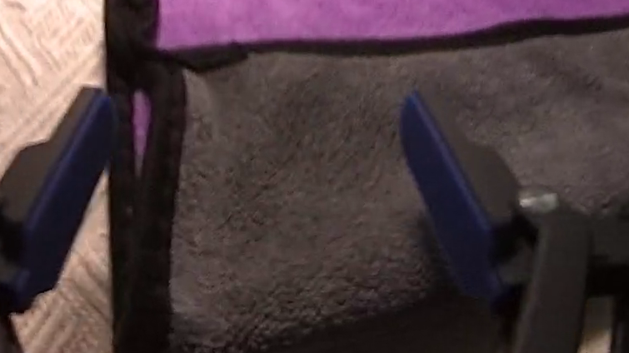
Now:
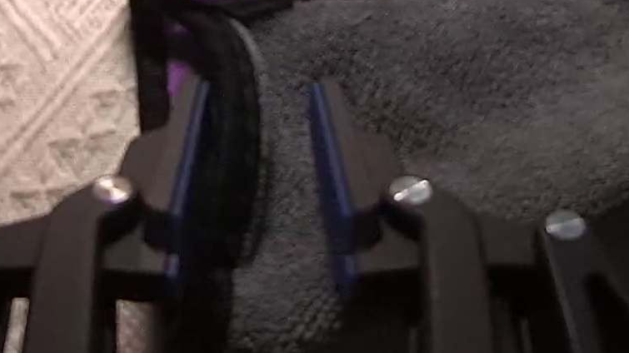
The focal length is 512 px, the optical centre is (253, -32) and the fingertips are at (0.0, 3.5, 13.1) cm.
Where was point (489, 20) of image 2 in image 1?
[425, 85]
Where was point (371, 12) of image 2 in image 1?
[319, 70]
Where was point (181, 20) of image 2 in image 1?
[144, 67]
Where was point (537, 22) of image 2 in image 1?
[471, 89]
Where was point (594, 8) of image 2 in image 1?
[528, 80]
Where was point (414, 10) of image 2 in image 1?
[358, 71]
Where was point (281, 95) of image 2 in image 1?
[225, 140]
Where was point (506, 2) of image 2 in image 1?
[445, 70]
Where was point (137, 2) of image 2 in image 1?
[111, 46]
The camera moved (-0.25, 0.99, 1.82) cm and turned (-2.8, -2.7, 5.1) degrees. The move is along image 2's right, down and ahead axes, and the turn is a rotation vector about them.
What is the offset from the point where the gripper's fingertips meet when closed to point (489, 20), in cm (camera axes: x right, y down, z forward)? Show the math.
Match in image 1: (425, 85)
Lens distortion: too large to triangulate
Estimated depth: about 14.0 cm
Right of the camera: about 7.0 cm
Down from the camera: about 1.5 cm
From the fingertips = (right, down, depth) - fingertips = (7.0, 1.5, 14.0) - (0.0, 3.5, 13.1) = (7.0, -2.0, 0.9) cm
Between the fingers? no
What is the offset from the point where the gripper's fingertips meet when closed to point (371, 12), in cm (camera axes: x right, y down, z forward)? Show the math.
Match in image 1: (319, 70)
Lens distortion: small
Without the rotation = (319, 70) rotated by (2.8, 2.7, -5.1) degrees = (351, 38)
Parallax in y = 38 - 12 = 26 px
Pixels from centre = 38 - (-32) = 70 px
Depth = (focal length * move down - pixels from centre * move ahead) / parallax = (512 * 0.99 - 70 * 1.82) / 26 = (506.88 - 127.4) / 26 = 379.48 / 26 = 14.6 cm
Right of the camera = (x - centre x) * depth / focal length = (371 - 253) * 14.6 / 512 = 3.4 cm
Down from the camera = (y - centre y) * depth / focal length = (12 - (-32)) * 14.6 / 512 = 1.3 cm
From the fingertips = (right, down, depth) - fingertips = (3.4, 1.3, 14.6) - (0.0, 3.5, 13.1) = (3.4, -2.2, 1.5) cm
Between the fingers? no
